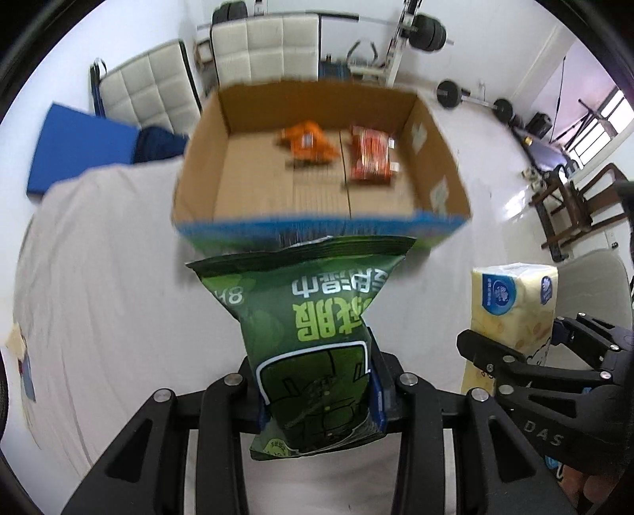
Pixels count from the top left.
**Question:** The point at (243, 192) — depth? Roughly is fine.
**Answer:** roughly 13in

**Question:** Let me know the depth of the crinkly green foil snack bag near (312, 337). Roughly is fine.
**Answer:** roughly 3in

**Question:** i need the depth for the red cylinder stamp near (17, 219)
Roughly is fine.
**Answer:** I can't find the red cylinder stamp in this picture.

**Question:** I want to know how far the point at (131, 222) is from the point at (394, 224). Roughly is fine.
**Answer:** roughly 16in

